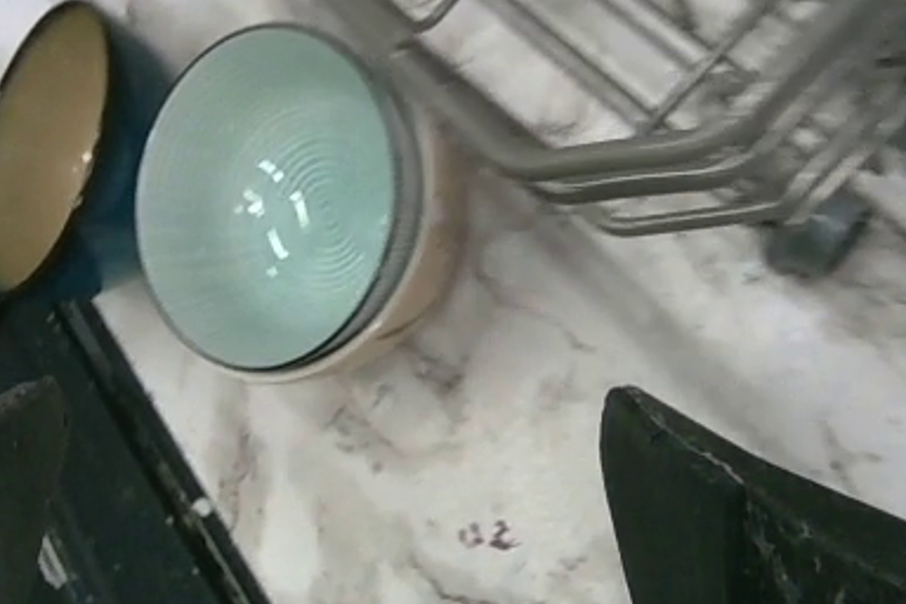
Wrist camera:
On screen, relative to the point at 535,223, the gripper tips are lower.
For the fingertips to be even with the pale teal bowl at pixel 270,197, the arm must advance 6.1 in.
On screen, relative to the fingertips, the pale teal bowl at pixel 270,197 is higher.
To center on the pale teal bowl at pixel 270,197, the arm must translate left.
